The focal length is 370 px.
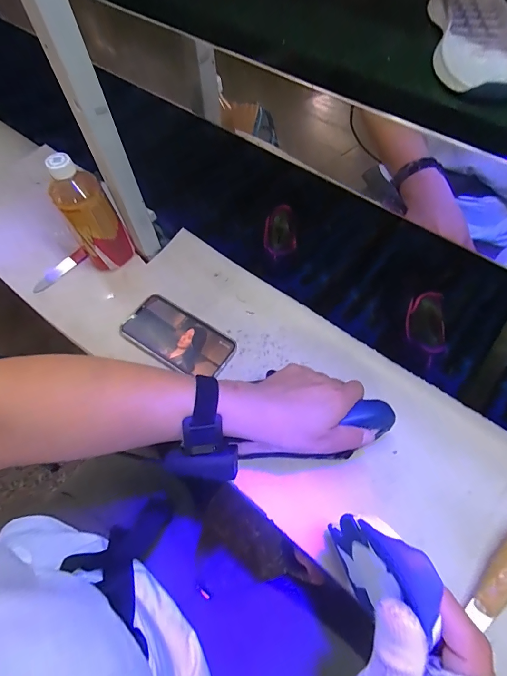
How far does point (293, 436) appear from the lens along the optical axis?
1.195ft

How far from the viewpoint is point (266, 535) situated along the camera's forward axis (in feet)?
3.466

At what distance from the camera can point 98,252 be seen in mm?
562

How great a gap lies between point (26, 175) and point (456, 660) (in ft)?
3.018

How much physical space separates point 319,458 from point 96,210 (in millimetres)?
439

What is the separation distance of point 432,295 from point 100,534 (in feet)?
1.835

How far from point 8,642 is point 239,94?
3.294 feet

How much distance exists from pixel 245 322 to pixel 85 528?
1.127 feet

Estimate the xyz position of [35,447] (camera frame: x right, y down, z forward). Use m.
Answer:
(-0.182, 0.091, 0.325)

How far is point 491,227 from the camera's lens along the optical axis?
2.375 feet

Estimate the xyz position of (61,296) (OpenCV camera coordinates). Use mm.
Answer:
(-303, -68, 599)

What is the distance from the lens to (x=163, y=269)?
1.998 ft

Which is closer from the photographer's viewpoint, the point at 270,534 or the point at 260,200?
the point at 260,200

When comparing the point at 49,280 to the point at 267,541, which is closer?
the point at 49,280

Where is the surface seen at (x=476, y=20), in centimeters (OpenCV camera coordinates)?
(23.4, -33.2, 35.6)

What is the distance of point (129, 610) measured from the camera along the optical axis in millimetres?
403

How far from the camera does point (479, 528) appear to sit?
0.411m

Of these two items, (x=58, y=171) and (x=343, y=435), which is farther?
(x=58, y=171)

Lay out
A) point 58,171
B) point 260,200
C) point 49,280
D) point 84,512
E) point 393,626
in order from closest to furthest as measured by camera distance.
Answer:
point 393,626, point 58,171, point 84,512, point 49,280, point 260,200

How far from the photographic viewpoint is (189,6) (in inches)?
15.42

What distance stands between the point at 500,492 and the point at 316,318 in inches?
12.14

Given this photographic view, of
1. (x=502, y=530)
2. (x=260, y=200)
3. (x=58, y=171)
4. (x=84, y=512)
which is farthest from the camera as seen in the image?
(x=260, y=200)

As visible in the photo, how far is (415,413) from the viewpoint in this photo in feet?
1.565
